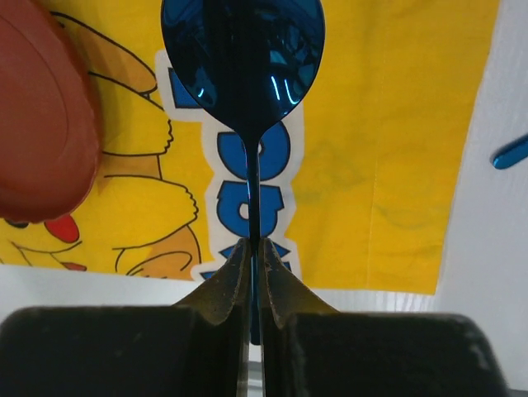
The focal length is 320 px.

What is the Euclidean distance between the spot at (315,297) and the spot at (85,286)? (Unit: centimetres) About 28.3 centimetres.
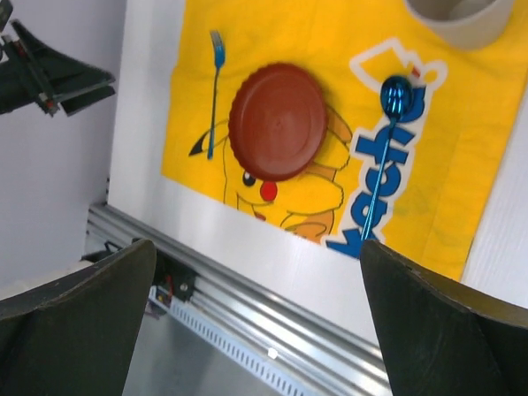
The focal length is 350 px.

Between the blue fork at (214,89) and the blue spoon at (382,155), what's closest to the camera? The blue spoon.
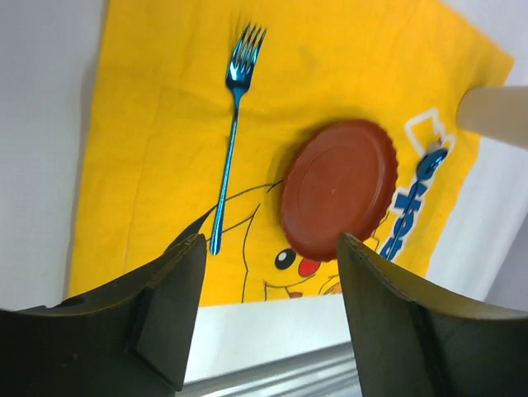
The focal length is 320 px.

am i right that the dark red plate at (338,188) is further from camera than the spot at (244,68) Yes.
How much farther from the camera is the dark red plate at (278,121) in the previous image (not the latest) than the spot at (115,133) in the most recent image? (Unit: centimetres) 27.6 centimetres.
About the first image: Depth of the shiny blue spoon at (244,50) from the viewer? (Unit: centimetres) About 10.6 centimetres.
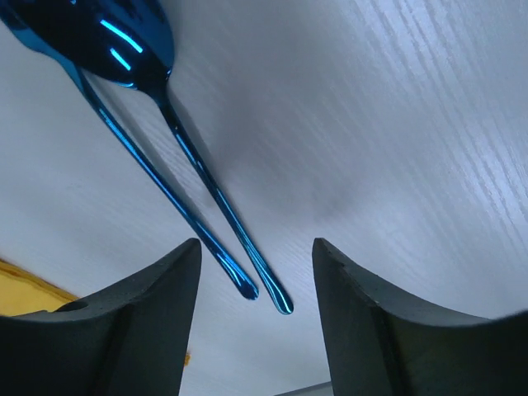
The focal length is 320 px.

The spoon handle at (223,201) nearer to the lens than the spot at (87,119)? No.
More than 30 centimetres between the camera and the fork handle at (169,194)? No.
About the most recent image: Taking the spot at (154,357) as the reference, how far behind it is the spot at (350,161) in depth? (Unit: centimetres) About 5.2 centimetres.
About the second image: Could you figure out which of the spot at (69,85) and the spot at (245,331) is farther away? The spot at (245,331).
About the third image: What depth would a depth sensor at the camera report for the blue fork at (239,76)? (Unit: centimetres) About 27.8 centimetres.
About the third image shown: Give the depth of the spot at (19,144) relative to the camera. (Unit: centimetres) About 21.8 centimetres.
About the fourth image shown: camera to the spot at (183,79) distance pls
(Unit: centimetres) About 11.7 centimetres.
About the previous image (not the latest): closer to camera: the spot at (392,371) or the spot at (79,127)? The spot at (392,371).
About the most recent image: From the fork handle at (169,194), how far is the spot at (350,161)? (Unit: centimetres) About 8.2 centimetres.
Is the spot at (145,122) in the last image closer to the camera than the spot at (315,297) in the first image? No.
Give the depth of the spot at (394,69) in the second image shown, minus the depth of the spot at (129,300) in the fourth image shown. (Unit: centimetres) 34.1 centimetres.
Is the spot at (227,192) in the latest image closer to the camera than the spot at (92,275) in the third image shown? Yes.
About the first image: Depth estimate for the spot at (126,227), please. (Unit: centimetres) About 24.7 centimetres.
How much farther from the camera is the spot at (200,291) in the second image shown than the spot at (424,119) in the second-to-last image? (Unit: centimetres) 22.9 centimetres.
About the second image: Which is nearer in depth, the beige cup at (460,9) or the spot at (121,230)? The beige cup at (460,9).
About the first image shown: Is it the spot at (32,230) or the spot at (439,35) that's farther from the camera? The spot at (32,230).
